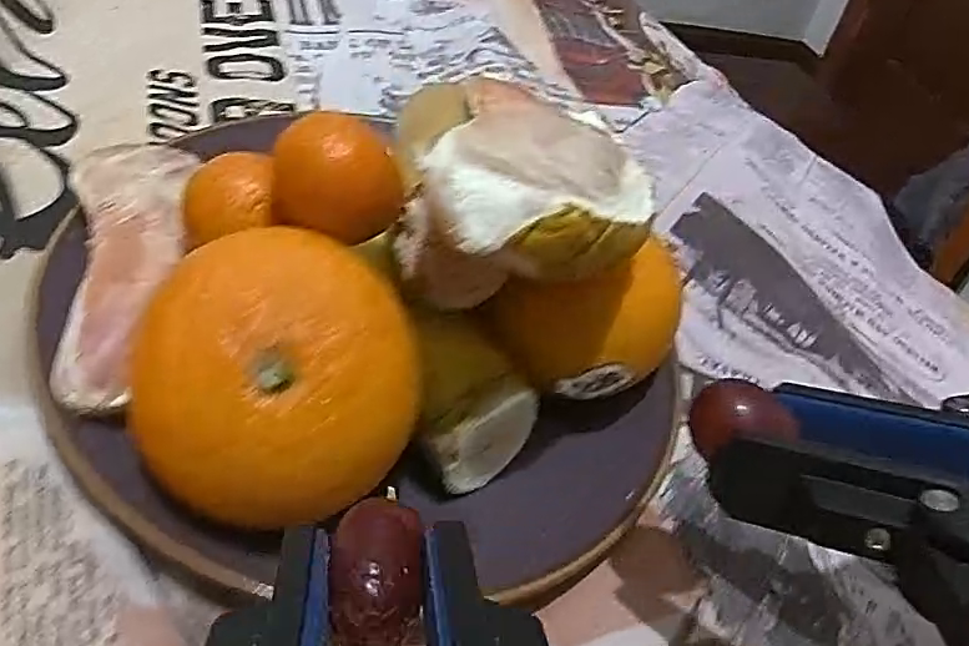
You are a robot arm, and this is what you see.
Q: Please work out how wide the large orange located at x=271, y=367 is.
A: 6.1 centimetres
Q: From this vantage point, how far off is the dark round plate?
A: 19.9 centimetres
